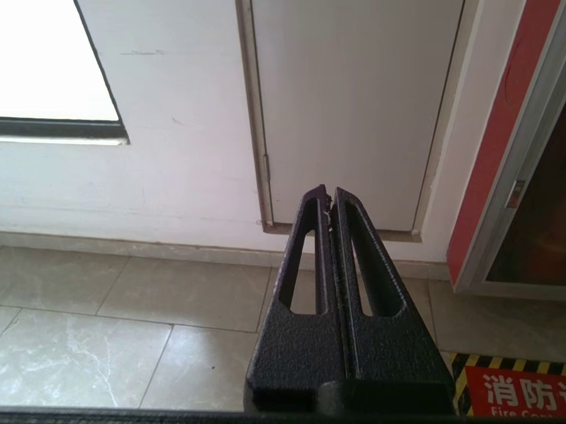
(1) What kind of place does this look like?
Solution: It looks like an indoor hallway or similar space with white walls and a tiled floor.
(2) How far away does the spot at (146, 59) sit from the point where this was shot in cm? Format: JSON
Solution: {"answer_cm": 106.5}
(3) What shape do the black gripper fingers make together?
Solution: Together they form a tapering, wedge-like shape that narrows toward the tips, with long slots cut through it.
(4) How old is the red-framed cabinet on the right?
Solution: Can't tell from the photo.
